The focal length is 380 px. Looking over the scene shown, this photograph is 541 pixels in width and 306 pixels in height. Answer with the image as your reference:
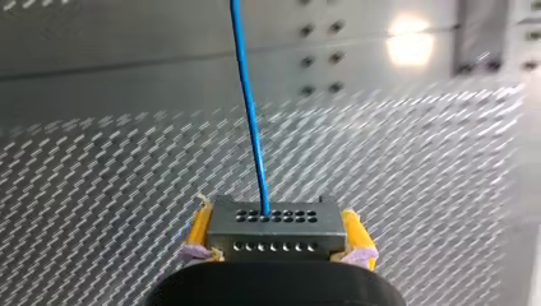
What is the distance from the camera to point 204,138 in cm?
43.4

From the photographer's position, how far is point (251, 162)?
0.444 meters

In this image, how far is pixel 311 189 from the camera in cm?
45.6

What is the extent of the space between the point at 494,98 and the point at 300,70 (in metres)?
0.218

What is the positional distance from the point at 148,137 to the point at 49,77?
0.118 metres

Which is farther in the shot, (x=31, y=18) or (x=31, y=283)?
(x=31, y=283)

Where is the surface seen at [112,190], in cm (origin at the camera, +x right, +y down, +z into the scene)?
(-18.5, 3.1, 44.9)

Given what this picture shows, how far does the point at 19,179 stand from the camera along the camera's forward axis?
44.1cm

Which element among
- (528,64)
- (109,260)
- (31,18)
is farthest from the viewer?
(109,260)

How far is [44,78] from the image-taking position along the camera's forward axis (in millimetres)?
410

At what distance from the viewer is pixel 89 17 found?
15.46 inches

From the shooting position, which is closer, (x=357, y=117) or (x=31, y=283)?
(x=357, y=117)

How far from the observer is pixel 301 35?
40.2 cm

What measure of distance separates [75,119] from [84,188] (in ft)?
0.264

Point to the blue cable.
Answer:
(250, 115)

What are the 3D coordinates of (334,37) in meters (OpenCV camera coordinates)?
(0.066, -0.132, 0.404)

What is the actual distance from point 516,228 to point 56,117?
1.827 feet

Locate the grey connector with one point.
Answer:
[274, 219]

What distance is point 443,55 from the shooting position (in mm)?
412
